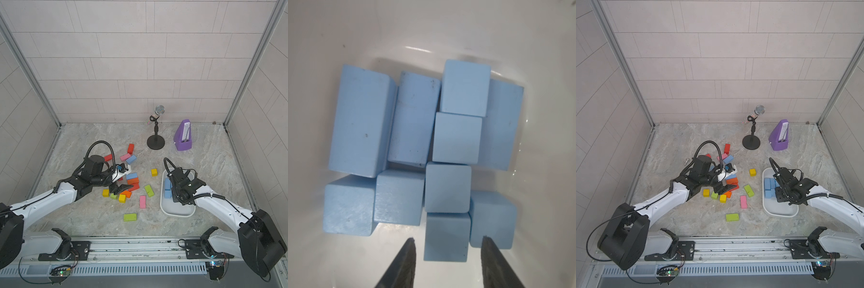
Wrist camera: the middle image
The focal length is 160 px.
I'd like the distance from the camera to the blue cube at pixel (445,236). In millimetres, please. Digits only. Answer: 108
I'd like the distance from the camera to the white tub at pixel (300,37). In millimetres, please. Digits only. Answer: 75
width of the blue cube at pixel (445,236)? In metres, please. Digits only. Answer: 0.029
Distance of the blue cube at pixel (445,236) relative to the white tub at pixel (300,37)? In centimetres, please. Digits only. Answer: 12.7
